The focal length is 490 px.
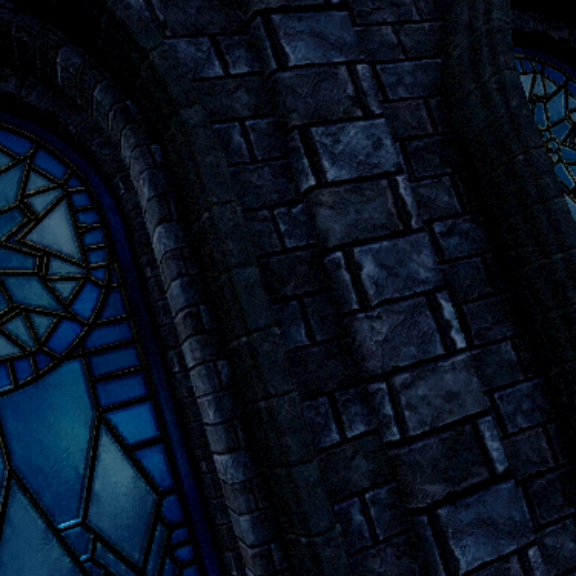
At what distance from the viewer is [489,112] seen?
83.3 inches

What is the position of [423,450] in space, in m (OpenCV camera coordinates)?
(0.47, 0.58, 1.72)

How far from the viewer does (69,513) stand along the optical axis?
168 cm

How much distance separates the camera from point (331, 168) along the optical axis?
1.93 meters

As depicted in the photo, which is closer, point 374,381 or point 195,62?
point 374,381

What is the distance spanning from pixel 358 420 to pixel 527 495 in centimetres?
74

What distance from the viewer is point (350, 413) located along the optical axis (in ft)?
5.72

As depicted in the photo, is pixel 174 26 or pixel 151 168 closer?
pixel 151 168

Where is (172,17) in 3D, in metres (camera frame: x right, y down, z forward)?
(-0.45, -1.02, 1.98)

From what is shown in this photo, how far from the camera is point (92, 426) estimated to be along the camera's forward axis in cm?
180

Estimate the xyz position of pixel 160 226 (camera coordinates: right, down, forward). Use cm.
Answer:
(-43, -20, 166)

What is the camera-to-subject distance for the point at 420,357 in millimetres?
1827

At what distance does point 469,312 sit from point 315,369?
0.71 meters

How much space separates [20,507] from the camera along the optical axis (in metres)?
1.63

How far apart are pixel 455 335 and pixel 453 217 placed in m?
0.53

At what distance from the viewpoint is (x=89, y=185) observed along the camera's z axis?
208cm

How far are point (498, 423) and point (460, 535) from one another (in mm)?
471

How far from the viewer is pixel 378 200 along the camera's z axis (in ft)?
6.45

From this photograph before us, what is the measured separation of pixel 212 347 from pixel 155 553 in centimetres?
87

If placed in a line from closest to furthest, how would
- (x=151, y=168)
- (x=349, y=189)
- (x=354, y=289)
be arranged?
1. (x=151, y=168)
2. (x=354, y=289)
3. (x=349, y=189)

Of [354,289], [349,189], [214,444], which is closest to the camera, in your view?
[214,444]

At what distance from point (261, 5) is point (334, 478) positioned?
1.81 meters

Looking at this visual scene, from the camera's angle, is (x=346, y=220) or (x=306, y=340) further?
(x=346, y=220)
